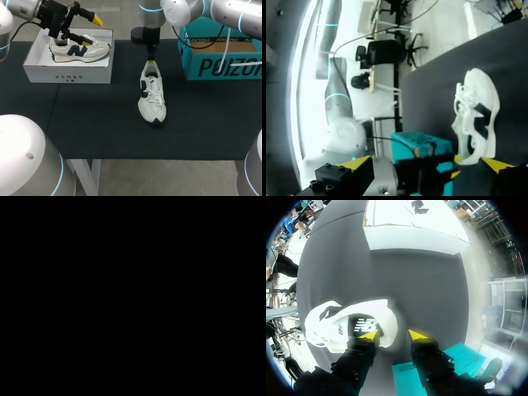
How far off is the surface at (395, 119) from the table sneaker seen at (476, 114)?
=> 3.18 m
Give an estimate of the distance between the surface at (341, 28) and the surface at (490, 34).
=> 3.65 m
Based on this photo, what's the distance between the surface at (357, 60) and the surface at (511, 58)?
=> 2.07 m
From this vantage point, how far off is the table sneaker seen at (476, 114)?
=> 0.35 m
